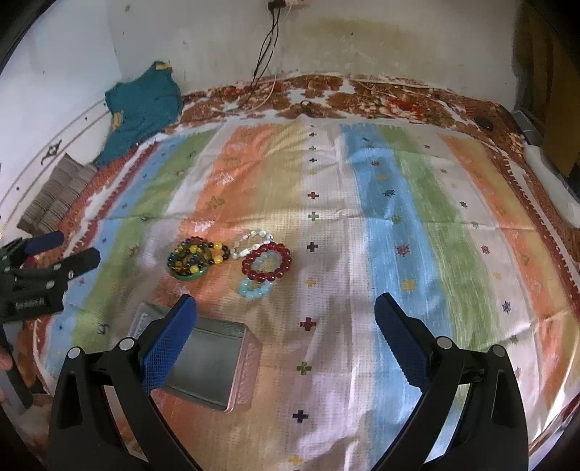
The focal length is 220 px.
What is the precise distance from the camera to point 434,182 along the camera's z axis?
0.408 meters

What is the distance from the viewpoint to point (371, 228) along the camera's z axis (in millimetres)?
338

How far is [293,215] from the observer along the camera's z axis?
368mm

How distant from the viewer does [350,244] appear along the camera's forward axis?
1.058ft

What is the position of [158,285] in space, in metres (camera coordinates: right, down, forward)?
(-0.207, 0.077, 0.303)

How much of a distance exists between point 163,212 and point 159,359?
0.415m

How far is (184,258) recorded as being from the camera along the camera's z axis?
0.336 m

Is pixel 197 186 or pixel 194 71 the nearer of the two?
pixel 197 186

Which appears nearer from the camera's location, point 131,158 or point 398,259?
point 398,259

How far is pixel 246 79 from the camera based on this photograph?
2.738 feet

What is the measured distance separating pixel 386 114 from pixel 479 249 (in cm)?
56.2

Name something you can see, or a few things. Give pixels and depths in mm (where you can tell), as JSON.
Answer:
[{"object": "green bangle", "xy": [191, 278]}, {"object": "open silver tin", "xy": [210, 366], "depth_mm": 170}]

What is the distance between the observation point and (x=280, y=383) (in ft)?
0.688

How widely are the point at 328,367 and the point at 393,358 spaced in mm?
80

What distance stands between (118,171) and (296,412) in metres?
0.836

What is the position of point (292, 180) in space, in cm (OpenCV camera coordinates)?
(0.6, -11.2, 43.0)

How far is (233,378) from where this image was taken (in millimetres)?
163

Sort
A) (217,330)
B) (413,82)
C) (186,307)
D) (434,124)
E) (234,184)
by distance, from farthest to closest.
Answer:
(413,82) > (434,124) > (234,184) > (217,330) > (186,307)
